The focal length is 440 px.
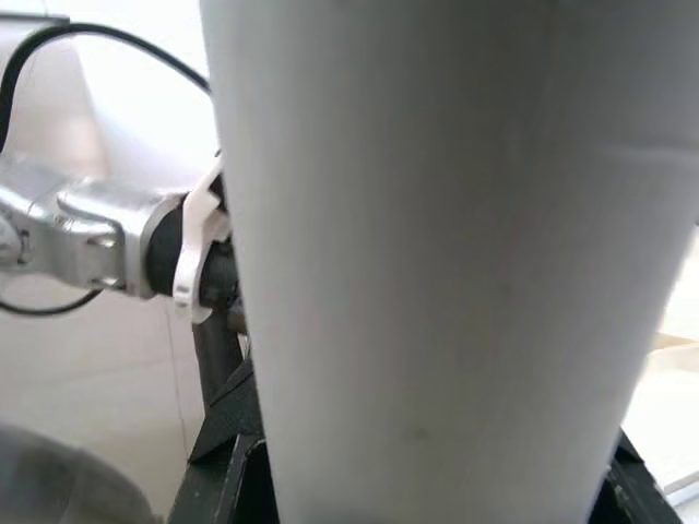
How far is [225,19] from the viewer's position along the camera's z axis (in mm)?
44

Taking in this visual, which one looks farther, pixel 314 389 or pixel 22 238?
pixel 22 238

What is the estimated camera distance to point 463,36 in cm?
3.7

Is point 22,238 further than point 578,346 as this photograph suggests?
Yes

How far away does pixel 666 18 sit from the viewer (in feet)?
0.122

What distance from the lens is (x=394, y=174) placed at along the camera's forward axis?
0.138 feet

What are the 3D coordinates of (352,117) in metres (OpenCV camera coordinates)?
(0.000, -0.013, 0.042)

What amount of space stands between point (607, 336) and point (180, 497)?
0.058 metres

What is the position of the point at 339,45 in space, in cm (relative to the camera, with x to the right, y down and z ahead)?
(-0.1, -1.9, 4.0)

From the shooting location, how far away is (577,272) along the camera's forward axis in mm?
44

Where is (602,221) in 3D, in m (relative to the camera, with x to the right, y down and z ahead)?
(0.024, -0.003, 0.043)

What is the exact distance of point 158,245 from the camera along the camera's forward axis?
8.90 inches

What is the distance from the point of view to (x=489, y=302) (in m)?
0.045

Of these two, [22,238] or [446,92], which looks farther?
[22,238]

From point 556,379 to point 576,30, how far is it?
1.37 inches

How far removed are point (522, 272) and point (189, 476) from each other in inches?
2.09

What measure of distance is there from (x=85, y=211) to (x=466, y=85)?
9.59 inches

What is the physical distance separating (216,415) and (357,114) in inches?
2.15

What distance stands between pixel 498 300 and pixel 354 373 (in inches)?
0.73

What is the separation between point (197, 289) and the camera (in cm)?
21.7

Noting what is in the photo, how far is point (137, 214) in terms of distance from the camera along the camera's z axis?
229 millimetres
